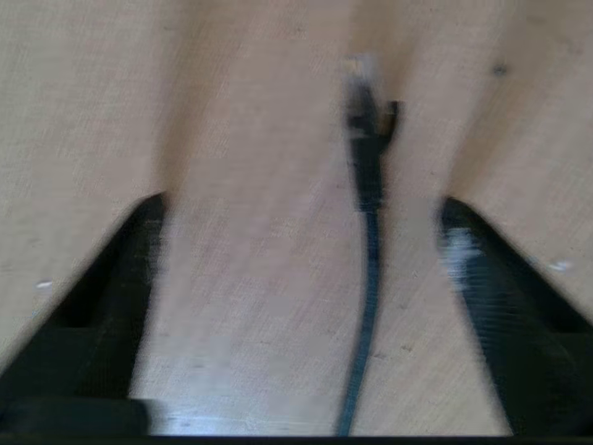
Q1. Is the plug located at (365, 123) less than 250mm away from where the picture was taken?
A1. Yes

Q2. please estimate depth for pixel (538, 165)
I need it in millimeters. No need to be exact.
A2. 115mm

Q3. Pixel (410, 398) and pixel (201, 225): which one is nearer to the camera?
A3. Pixel (201, 225)

Q4. Determine whether pixel (131, 175) is located at a distance greater than 240mm from the camera.
A4. No

Q5. Distance from camera to pixel (130, 63): does it exceed 230mm?
A5. No

Q6. What is the depth value of pixel (427, 41)? I need it in millimeters. No need to be exact.
A6. 102mm

